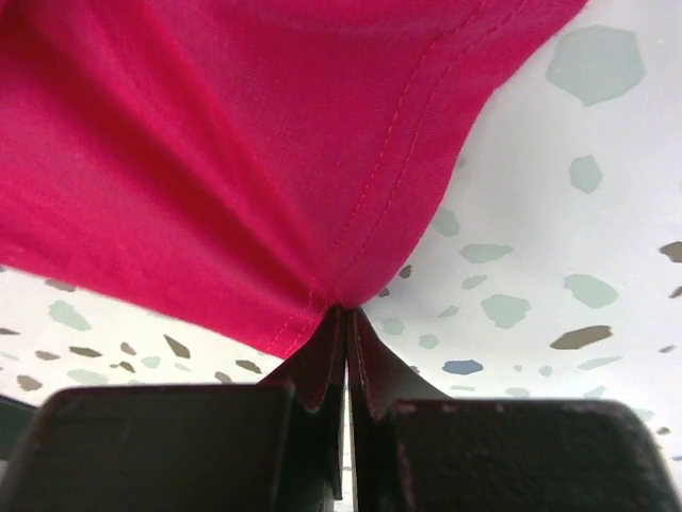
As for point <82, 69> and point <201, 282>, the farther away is point <201, 282>.
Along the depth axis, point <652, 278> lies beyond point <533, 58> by 4 cm.
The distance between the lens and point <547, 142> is 10 cm.
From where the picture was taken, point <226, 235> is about 13 cm away.
